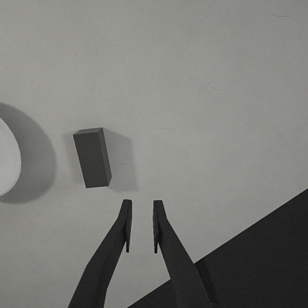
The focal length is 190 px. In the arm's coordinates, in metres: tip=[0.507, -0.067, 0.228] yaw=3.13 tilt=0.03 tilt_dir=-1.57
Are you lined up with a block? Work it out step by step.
Block: at (93, 157)
Spot straight below the gripper: (143, 154)
Offset right in the image ≈ -0.073 m
Offset up in the image ≈ 0.006 m
Image right, in the arm's axes = (cos(yaw), sin(yaw)) = (cos(3.13), sin(3.13)) = (-1.000, 0.012)
Image up, in the arm's axes = (-sin(yaw), cos(yaw)) = (-0.012, -1.000)
Move = offset right · image right + offset up · image up = -0.073 · (-1.000, 0.012) + 0.006 · (-0.012, -1.000) = (0.073, -0.007) m
Goal = tip + move = (0.507, -0.067) + (0.073, -0.007) = (0.580, -0.074) m
Distance to move = √(0.073² + (-0.007)²) = 0.073 m
Lined up (within 0.02 m)? 0.073 ≥ 0.02, so no
